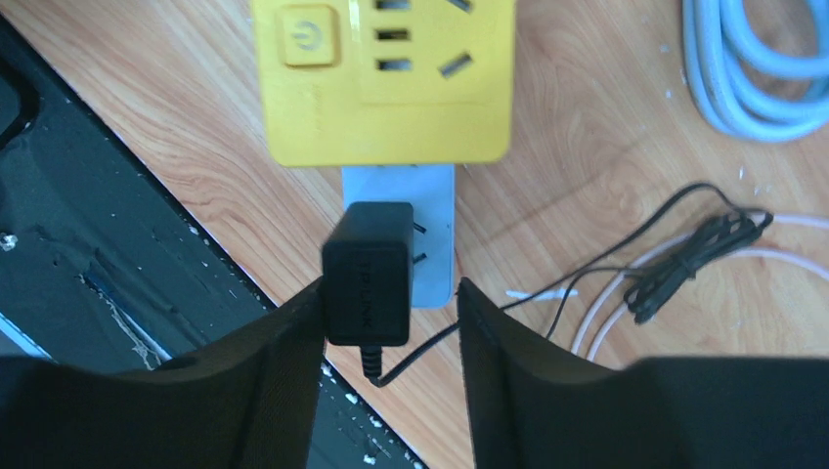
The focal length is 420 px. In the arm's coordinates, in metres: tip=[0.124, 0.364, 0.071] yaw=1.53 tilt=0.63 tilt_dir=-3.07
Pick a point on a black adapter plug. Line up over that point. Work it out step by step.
Black adapter plug: at (367, 275)
Where the gripper would land: (393, 287)
Offset right in the picture ≈ -0.006 m
Offset up in the picture ≈ 0.014 m
Picture right, in the arm's axes = (cos(yaw), sin(yaw)) = (cos(1.53), sin(1.53)) = (0.041, 0.999)
Picture up, in the arm's axes = (-sin(yaw), cos(yaw)) = (-0.999, 0.041)
Move = offset right × picture right + offset up × picture up = -0.006 × (0.041, 0.999) + 0.014 × (-0.999, 0.041) = (-0.014, -0.005) m
Goal = tip + move = (0.124, 0.364) + (-0.014, -0.005) = (0.110, 0.359) m
Distance to move = √((-0.014)² + (-0.005)²) = 0.015 m
Lined up before moving (within 0.02 m)? 0.015 < 0.02, so yes
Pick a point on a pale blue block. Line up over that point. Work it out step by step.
Pale blue block: at (431, 245)
Where the gripper would land: (393, 287)
Offset right in the picture ≈ 0.012 m
Offset up in the picture ≈ 0.008 m
Picture right, in the arm's axes = (cos(yaw), sin(yaw)) = (cos(1.53), sin(1.53)) = (0.041, 0.999)
Picture up, in the arm's axes = (-sin(yaw), cos(yaw)) = (-0.999, 0.041)
Move = offset right × picture right + offset up × picture up = 0.012 × (0.041, 0.999) + 0.008 × (-0.999, 0.041) = (-0.008, 0.012) m
Goal = tip + move = (0.124, 0.364) + (-0.008, 0.012) = (0.116, 0.376) m
Distance to move = √((-0.008)² + 0.012²) = 0.014 m
Lined up before moving (within 0.02 m)? 0.014 < 0.02, so yes
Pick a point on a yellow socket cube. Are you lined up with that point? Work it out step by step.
Yellow socket cube: at (386, 79)
Where the gripper would land: (393, 287)
Offset right in the picture ≈ 0.002 m
Offset up in the picture ≈ 0.066 m
Picture right, in the arm's axes = (cos(yaw), sin(yaw)) = (cos(1.53), sin(1.53)) = (0.041, 0.999)
Picture up, in the arm's axes = (-sin(yaw), cos(yaw)) = (-0.999, 0.041)
Move = offset right × picture right + offset up × picture up = 0.002 × (0.041, 0.999) + 0.066 × (-0.999, 0.041) = (-0.066, 0.005) m
Goal = tip + move = (0.124, 0.364) + (-0.066, 0.005) = (0.058, 0.369) m
Distance to move = √((-0.066)² + 0.005²) = 0.066 m
Lined up (within 0.02 m)? 0.066 ≥ 0.02, so no
